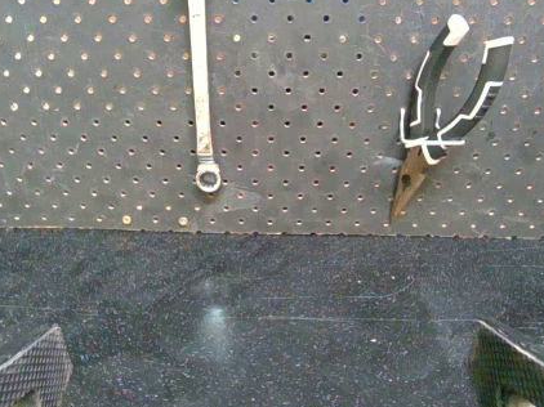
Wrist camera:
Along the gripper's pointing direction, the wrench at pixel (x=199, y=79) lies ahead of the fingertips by 0.25 metres.
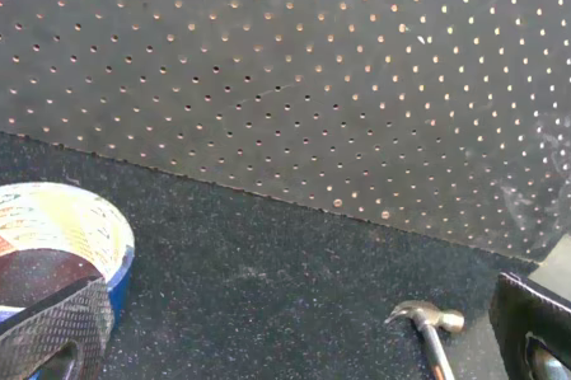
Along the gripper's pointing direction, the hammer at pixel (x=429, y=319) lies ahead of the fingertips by 0.14 metres.
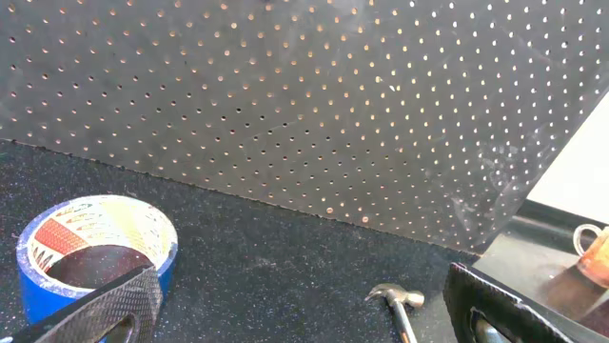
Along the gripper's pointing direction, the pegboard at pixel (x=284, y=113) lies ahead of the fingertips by 0.25 metres.
